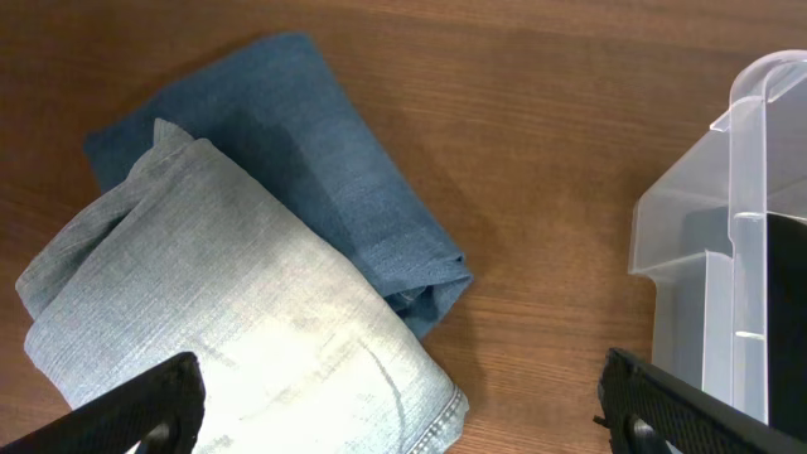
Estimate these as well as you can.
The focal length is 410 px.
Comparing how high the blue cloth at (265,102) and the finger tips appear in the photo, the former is higher.
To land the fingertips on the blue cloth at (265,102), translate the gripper 100 mm left, 24 mm up and 230 mm forward.
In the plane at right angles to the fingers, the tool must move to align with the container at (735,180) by 149 mm right and 11 mm up.
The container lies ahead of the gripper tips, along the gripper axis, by 102 mm.
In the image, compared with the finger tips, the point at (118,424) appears lower.
